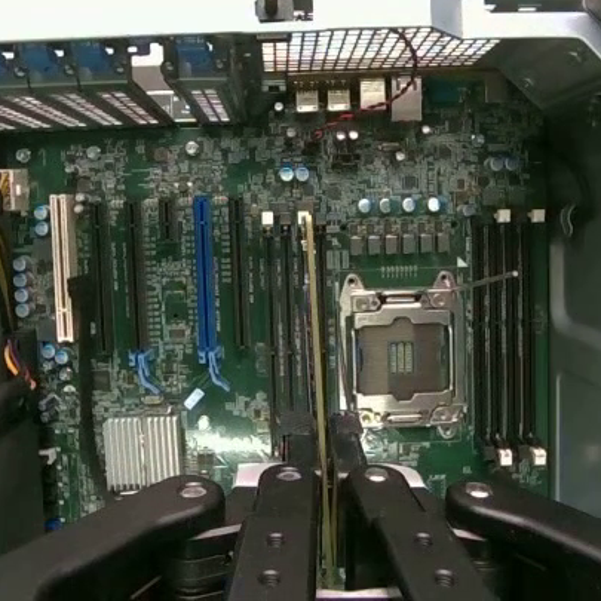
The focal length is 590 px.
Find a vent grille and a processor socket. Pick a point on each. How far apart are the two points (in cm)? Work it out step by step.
Vent grille: at (333, 51), depth: about 27.7 cm
Processor socket: at (402, 334), depth: about 35.3 cm
Offset across the image: about 15.3 cm
Depth offset = 35.3 - 27.7 = 7.6 cm
Distance = sqrt(offset across the image^2 + depth offset^2) = sqrt(15.3^2 + 7.6^2) = 17.1 cm
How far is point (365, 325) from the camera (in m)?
0.350
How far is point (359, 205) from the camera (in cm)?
34.3
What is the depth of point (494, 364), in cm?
35.5
